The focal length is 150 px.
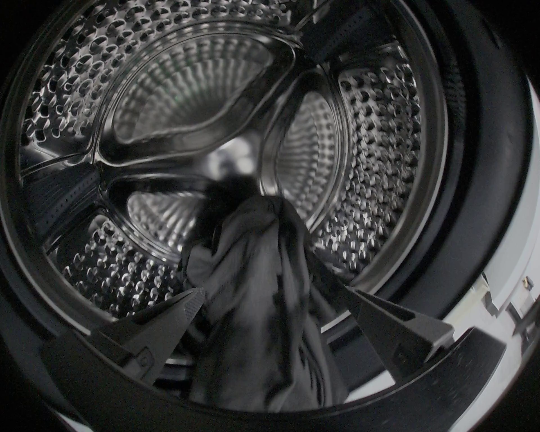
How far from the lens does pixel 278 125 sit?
209 mm

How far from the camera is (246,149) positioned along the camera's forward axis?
20.2 cm

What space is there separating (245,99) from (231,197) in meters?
0.154

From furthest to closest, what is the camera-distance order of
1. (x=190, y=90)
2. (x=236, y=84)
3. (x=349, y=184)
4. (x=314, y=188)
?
1. (x=314, y=188)
2. (x=349, y=184)
3. (x=236, y=84)
4. (x=190, y=90)

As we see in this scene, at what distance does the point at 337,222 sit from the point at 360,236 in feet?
0.216

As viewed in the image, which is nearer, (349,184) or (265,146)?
(265,146)

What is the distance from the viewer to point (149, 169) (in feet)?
0.588

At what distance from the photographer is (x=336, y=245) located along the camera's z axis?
283mm

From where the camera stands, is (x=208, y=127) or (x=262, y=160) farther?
(x=262, y=160)

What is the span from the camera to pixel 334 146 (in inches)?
11.93

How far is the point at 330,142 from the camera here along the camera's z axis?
305 millimetres

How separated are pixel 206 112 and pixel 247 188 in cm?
13.1

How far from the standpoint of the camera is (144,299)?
165 mm

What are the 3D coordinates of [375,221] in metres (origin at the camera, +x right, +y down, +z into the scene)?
(0.190, 0.010, 0.226)

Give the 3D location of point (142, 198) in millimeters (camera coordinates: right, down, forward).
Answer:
(-218, -30, 203)

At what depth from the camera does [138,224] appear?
8.38 inches

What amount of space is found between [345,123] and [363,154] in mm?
75
